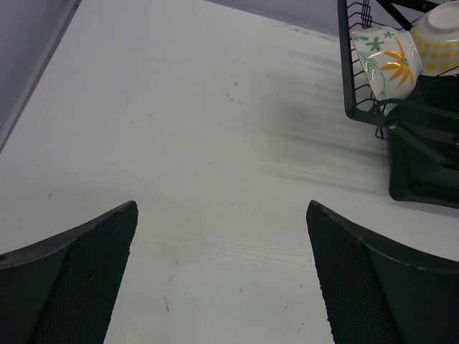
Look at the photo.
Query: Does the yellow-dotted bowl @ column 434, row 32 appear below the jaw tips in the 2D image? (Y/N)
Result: N.
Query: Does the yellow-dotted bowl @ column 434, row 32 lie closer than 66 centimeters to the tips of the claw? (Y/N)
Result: Y.
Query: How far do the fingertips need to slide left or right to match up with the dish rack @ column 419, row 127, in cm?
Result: 22.5 centimeters right.
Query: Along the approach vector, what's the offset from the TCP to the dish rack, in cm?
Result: 17.2 centimeters.
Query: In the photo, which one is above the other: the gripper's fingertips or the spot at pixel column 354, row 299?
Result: The gripper's fingertips.
